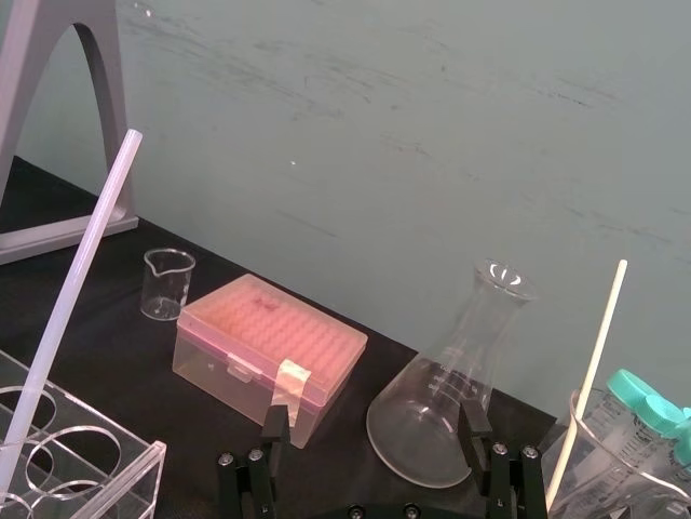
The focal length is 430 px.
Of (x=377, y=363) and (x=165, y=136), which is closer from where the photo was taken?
(x=377, y=363)

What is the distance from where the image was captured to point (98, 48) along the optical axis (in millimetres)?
339

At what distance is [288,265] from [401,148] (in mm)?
284

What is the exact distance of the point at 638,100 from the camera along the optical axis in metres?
0.52

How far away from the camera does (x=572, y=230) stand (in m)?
0.59

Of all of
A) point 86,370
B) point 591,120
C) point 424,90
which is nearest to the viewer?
point 86,370

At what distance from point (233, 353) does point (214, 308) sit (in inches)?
1.70

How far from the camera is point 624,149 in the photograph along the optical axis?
53.7 cm

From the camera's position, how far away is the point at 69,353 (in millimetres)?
294

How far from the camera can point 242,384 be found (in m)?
0.28

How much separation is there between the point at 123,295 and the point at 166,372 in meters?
0.10

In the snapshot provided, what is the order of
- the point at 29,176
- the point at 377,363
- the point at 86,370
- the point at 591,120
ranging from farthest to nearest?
the point at 591,120 → the point at 29,176 → the point at 377,363 → the point at 86,370

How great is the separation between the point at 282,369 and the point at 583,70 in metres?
0.52

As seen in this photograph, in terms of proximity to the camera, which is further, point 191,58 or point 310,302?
point 191,58

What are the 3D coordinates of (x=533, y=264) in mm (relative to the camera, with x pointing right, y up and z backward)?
(269, 3, -620)

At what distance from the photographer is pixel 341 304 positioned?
2.463 ft

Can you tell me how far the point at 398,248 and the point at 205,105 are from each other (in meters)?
0.40

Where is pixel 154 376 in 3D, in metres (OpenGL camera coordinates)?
(-0.137, -0.078, -0.298)

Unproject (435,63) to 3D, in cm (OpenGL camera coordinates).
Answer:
(11.7, 27.7, -57.8)

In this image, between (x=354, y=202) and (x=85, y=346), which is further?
(x=354, y=202)

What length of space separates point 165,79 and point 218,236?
28.0cm

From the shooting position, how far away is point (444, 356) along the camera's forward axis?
270mm

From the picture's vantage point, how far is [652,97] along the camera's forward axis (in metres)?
0.51
